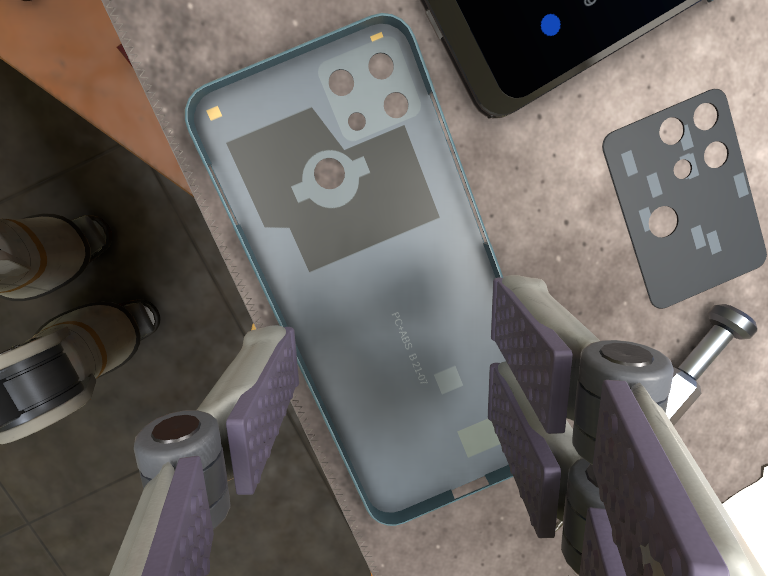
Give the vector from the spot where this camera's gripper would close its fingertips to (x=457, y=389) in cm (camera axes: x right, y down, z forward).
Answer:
(2.4, 1.3, 5.5)

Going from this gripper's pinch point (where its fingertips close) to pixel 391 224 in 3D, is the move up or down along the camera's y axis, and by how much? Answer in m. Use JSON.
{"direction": "up", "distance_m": 0.046}

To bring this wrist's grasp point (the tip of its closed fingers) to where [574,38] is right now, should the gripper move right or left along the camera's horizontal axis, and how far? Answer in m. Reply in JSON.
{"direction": "right", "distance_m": 0.058}

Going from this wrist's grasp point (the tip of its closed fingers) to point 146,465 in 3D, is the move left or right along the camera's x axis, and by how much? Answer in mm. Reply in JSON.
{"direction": "left", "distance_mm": 44}

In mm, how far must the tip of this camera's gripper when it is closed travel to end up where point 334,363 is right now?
53

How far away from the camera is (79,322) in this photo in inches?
28.77

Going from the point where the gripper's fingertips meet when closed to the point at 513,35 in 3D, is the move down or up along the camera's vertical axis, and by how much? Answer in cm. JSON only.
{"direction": "up", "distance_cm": 10.4}

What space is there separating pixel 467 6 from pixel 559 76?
3.7 cm

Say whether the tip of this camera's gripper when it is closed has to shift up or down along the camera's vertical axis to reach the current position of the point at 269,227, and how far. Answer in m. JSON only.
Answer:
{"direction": "up", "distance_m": 0.044}

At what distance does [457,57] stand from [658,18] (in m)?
0.067

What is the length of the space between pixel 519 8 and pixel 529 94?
2.6 cm

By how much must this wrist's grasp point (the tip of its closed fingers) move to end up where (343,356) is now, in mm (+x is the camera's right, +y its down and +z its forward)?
(-17, 0, 49)

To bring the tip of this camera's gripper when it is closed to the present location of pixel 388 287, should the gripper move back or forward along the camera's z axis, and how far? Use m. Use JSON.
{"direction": "forward", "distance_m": 0.046}

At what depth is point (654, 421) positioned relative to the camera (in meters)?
0.070

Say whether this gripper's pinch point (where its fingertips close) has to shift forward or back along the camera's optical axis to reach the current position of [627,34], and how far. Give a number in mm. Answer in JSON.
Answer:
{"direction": "forward", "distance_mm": 32}

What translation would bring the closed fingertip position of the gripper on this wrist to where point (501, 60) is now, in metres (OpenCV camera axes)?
(0.035, -0.097, 0.030)

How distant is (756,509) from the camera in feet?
0.678

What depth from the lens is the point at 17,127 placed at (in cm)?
85.1

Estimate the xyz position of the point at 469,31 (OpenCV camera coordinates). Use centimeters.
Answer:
(2.7, -8.1, 15.6)

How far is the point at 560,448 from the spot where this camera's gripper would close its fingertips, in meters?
0.043
